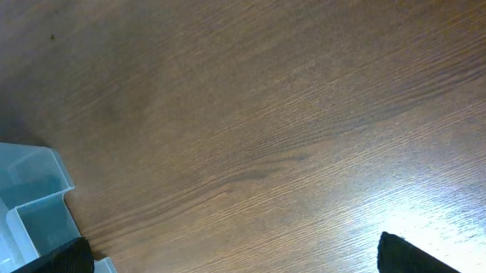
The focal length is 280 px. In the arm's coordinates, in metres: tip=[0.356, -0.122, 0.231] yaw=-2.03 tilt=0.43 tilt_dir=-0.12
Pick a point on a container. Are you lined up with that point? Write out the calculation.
Container: pixel (5, 212)
Spot straight below the gripper: (255, 177)
Gap right in the picture: about -0.224 m
Gap up in the picture: about -0.025 m
Picture right, in the arm's axes = (cos(yaw), sin(yaw)) = (cos(-2.03), sin(-2.03)) = (-0.443, -0.896)
Picture up, in the arm's axes = (-sin(yaw), cos(yaw)) = (0.896, -0.443)
Move = gap right * picture right + gap up * picture up = -0.224 * (-0.443, -0.896) + (-0.025) * (0.896, -0.443) = (0.077, 0.212) m
Goal = tip + move = (0.356, -0.122) + (0.077, 0.212) = (0.433, 0.090) m
Length of the move = sqrt(0.077^2 + 0.212^2) = 0.226 m
Lined up (within 0.02 m)? 0.226 >= 0.02, so no
